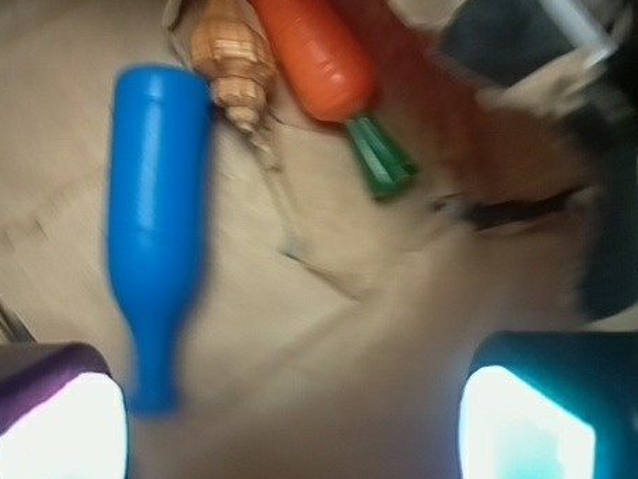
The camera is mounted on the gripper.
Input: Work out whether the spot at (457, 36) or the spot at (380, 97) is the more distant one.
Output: The spot at (380, 97)
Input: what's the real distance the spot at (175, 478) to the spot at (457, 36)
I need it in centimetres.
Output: 15.4 cm
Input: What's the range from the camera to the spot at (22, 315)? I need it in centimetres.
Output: 14.7 cm
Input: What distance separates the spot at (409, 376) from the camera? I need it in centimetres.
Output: 16.9 cm
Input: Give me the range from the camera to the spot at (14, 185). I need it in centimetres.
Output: 15.1 cm
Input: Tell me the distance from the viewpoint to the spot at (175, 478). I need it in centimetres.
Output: 15.0 cm
